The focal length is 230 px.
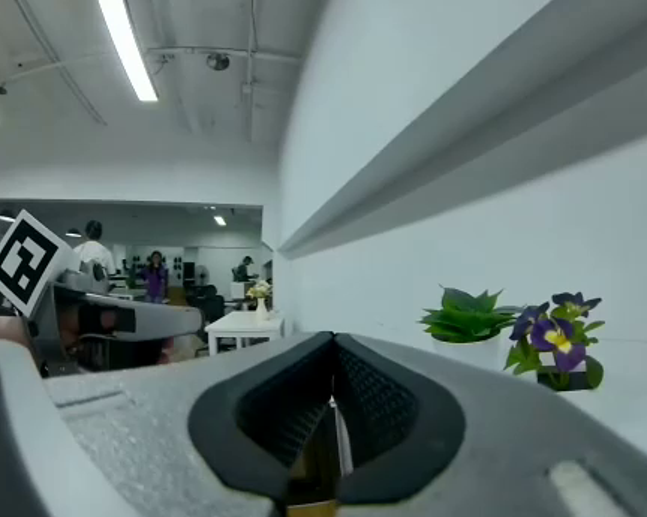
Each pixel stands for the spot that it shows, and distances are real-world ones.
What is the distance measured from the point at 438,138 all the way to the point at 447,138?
22 millimetres

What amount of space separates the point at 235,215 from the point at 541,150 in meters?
5.003

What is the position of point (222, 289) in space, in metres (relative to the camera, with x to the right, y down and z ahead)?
(-2.124, 0.694, 4.640)

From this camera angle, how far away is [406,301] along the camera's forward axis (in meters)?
0.685

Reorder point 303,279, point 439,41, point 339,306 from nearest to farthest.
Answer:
point 439,41, point 339,306, point 303,279

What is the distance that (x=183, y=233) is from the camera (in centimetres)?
445.5

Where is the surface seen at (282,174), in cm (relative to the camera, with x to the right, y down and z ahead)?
(-50.5, -99.6, 257.5)

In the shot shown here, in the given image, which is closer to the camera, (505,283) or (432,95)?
(432,95)

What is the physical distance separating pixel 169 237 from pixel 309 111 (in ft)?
14.764

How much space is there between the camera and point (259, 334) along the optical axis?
1.791 meters

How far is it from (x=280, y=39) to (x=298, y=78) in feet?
1.236

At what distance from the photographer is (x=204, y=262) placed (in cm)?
455.8

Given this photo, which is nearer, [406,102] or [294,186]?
[406,102]

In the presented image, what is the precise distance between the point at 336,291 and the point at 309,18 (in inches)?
80.08

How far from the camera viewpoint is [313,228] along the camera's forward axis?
151.3cm

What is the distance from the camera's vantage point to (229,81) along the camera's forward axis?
1923 millimetres

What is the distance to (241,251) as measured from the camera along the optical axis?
470.3cm

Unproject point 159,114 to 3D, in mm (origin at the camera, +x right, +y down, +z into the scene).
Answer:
(-2306, -1877, 2364)

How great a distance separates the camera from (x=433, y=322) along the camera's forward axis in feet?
1.016

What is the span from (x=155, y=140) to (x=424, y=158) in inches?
148.14

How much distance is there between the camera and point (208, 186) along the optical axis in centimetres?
286.9

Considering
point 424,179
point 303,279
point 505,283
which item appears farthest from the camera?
point 303,279

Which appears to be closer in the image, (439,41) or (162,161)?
(439,41)
